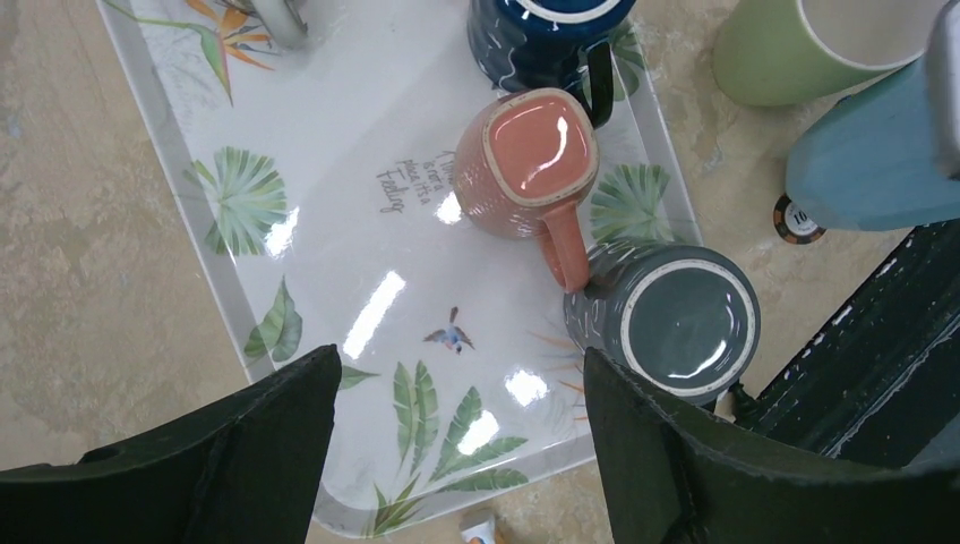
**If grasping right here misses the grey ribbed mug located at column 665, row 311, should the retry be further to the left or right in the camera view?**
right

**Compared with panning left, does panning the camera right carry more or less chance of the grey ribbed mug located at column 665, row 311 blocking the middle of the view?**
more

